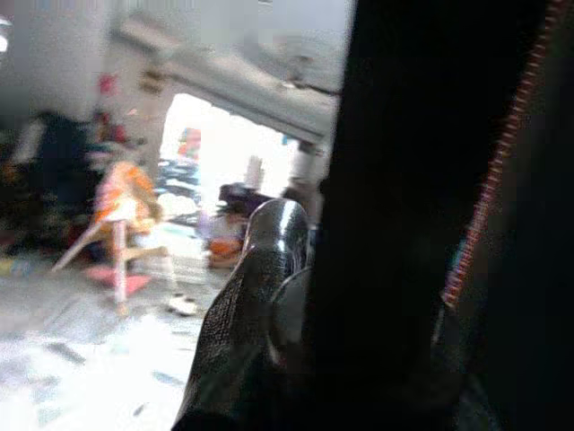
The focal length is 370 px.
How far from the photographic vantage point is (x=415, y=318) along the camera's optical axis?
2.20 inches

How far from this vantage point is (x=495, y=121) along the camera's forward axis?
0.045 metres

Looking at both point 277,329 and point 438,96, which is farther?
point 277,329

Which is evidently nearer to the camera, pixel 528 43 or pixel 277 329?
pixel 528 43

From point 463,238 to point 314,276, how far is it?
0.024m

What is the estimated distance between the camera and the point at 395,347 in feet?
0.188

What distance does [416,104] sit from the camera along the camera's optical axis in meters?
0.044

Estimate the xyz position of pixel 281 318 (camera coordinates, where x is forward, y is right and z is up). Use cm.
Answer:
(6.9, -0.2, -2.0)

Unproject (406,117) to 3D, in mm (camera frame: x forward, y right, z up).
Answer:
(46, 15, 12)

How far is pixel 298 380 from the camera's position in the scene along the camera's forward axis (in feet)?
0.199

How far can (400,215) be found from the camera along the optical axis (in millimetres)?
49

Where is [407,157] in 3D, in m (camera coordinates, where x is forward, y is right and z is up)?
(0.047, 0.015, 0.007)

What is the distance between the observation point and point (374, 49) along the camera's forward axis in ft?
0.142

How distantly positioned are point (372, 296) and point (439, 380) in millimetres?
17

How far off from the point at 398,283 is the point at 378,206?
0.013 meters

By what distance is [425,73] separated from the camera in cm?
4.3

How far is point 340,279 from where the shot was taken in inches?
2.26
